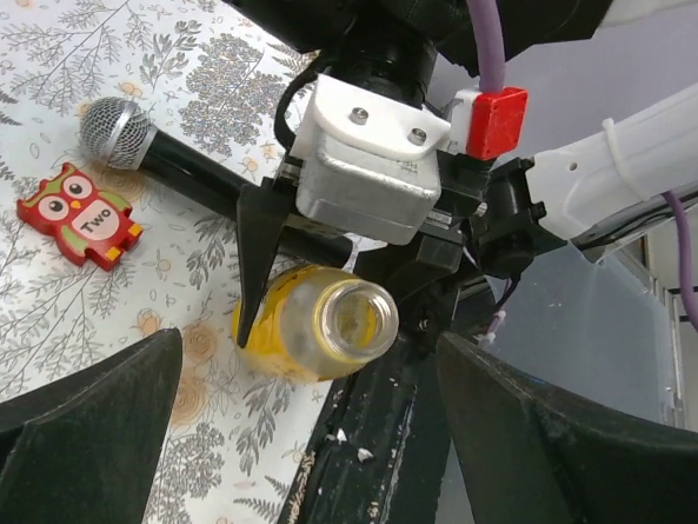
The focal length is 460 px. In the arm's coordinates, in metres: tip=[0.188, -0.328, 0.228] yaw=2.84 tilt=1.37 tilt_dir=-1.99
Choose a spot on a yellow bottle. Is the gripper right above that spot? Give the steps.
Yellow bottle: pixel (320, 323)
Where the gripper would land: (152, 429)
Offset right in the picture ≈ 0.010 m
Offset up in the picture ≈ 0.012 m
Picture right, in the arm's axes = (cos(yaw), sin(yaw)) = (cos(2.84), sin(2.84)) = (-0.955, 0.297)
Picture up, in the arm's axes = (-sin(yaw), cos(yaw)) = (-0.297, -0.955)
Move = offset right · picture right + offset up · picture up = 0.010 · (-0.955, 0.297) + 0.012 · (-0.297, -0.955) = (-0.013, -0.008) m
Goal = tip + move = (0.188, -0.328) + (-0.013, -0.008) = (0.175, -0.336) m
Distance to move = √((-0.013)² + (-0.008)²) = 0.015 m
Lined up (within 0.02 m)? 0.015 < 0.02, so yes
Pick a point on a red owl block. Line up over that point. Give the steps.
Red owl block: pixel (75, 218)
Where the gripper would land: (152, 429)
Offset right in the picture ≈ -0.077 m
Offset up in the picture ≈ 0.127 m
Picture right, in the arm's axes = (cos(yaw), sin(yaw)) = (cos(2.84), sin(2.84)) = (-0.955, 0.297)
Picture up, in the arm's axes = (-sin(yaw), cos(yaw)) = (-0.297, -0.955)
Move = offset right · picture right + offset up · picture up = -0.077 · (-0.955, 0.297) + 0.127 · (-0.297, -0.955) = (0.036, -0.144) m
Goal = tip + move = (0.188, -0.328) + (0.036, -0.144) = (0.224, -0.472) m
Distance to move = √(0.036² + (-0.144)²) = 0.148 m
Lined up to begin with (within 0.02 m)? 0.148 ≥ 0.02, so no
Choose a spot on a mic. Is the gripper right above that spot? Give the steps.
Mic: pixel (123, 127)
Where the gripper would land: (152, 429)
Offset right in the picture ≈ -0.065 m
Offset up in the picture ≈ 0.187 m
Picture right, in the arm's axes = (cos(yaw), sin(yaw)) = (cos(2.84), sin(2.84)) = (-0.955, 0.297)
Picture up, in the arm's axes = (-sin(yaw), cos(yaw)) = (-0.297, -0.955)
Move = offset right · picture right + offset up · picture up = -0.065 · (-0.955, 0.297) + 0.187 · (-0.297, -0.955) = (0.007, -0.198) m
Goal = tip + move = (0.188, -0.328) + (0.007, -0.198) = (0.195, -0.526) m
Distance to move = √(0.007² + (-0.198)²) = 0.198 m
Lined up (within 0.02 m)? 0.198 ≥ 0.02, so no
